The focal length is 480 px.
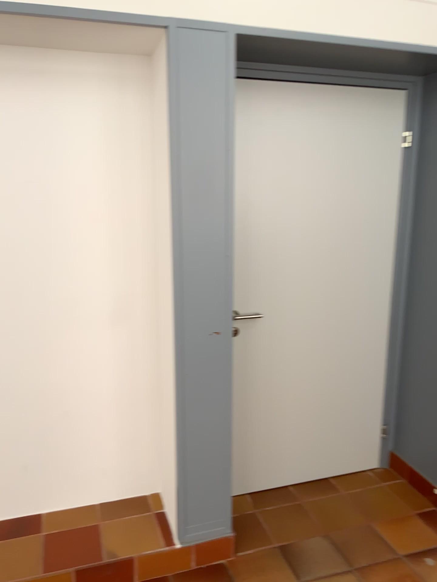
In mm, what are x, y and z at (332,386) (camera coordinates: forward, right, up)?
(2676, 637, -566)

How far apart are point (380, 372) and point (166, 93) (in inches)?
76.2

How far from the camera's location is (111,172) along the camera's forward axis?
209 cm

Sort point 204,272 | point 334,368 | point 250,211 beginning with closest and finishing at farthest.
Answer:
point 204,272 → point 250,211 → point 334,368

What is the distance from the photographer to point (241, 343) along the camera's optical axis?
2.44m

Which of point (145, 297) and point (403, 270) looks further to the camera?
point (403, 270)

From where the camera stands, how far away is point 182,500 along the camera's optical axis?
6.70ft

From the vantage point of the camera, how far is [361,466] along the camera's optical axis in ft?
9.29

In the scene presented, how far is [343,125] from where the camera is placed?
238 cm

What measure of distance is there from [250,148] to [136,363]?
115 cm

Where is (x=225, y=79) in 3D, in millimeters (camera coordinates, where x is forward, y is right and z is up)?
(1836, 30, 781)

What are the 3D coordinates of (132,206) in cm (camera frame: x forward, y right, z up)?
(215, -38, 35)

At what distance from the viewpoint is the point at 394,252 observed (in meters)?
2.61

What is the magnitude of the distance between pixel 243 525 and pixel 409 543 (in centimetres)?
77

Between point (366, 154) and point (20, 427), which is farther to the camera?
point (366, 154)

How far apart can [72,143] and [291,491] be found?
6.81ft

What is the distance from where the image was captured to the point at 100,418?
2285 mm

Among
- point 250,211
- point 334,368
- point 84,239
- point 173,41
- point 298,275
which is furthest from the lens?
point 334,368

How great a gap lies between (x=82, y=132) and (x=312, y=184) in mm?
1112

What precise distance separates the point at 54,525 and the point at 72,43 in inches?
80.0

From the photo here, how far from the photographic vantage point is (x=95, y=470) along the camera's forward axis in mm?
2320

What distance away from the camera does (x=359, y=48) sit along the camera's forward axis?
194 cm

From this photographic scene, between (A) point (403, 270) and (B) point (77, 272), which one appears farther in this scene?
(A) point (403, 270)
